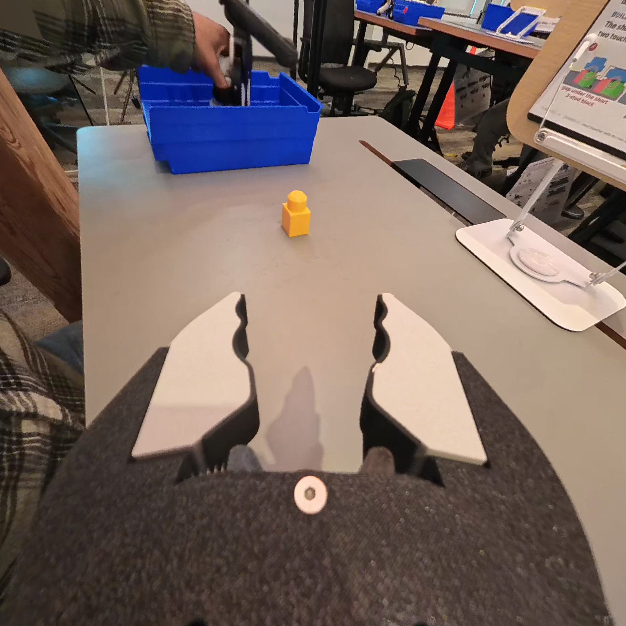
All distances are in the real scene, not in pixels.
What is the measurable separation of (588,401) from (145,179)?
0.682 metres

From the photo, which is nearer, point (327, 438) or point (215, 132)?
point (327, 438)

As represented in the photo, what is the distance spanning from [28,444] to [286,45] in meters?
0.602

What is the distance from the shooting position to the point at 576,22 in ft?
0.964

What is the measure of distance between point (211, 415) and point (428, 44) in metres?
2.788

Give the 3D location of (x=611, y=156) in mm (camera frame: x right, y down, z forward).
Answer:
(334, -175, 293)

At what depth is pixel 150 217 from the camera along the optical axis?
1.261 feet

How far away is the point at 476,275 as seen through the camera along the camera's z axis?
394mm

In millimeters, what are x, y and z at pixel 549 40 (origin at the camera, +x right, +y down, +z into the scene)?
(283, -325, 314)

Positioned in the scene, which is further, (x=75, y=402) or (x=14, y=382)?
(x=75, y=402)

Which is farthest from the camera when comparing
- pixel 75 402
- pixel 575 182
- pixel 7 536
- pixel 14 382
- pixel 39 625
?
pixel 575 182

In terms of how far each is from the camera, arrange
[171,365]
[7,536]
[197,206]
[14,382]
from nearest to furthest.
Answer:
1. [171,365]
2. [7,536]
3. [14,382]
4. [197,206]

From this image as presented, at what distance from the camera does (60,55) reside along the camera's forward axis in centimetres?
32.9

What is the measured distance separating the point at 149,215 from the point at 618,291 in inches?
28.29

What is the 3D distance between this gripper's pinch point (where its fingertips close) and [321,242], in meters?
0.273

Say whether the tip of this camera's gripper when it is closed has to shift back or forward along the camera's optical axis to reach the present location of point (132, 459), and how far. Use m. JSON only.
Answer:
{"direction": "back", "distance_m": 0.086}

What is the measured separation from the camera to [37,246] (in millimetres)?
652

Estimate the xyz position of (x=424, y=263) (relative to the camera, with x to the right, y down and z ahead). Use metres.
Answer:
(0.169, -0.075, 0.397)

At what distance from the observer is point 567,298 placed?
38.1cm

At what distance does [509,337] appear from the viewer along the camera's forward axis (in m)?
0.328

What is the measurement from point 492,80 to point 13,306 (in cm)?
342.9

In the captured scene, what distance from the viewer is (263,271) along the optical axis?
347 millimetres

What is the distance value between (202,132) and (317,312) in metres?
0.357

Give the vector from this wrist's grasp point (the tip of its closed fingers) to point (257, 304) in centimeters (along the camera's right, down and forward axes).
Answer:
(-6.6, -0.1, 16.9)

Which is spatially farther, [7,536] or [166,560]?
[7,536]

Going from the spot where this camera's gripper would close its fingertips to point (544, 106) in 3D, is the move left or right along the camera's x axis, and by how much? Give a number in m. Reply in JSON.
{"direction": "right", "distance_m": 0.288}

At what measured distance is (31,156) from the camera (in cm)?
55.5
